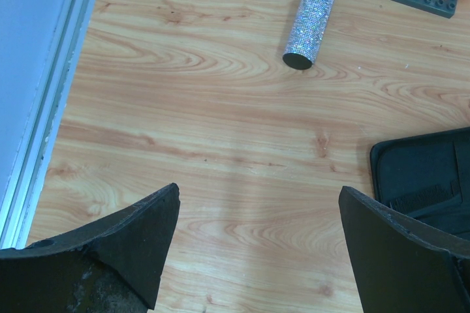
Operator: Is the grey cylinder on the left or right of the gripper as seen in the photo?
Robot: right
Operator: distance from camera to the grey cylinder (centimeters)? Digits only.
Robot: 33.1
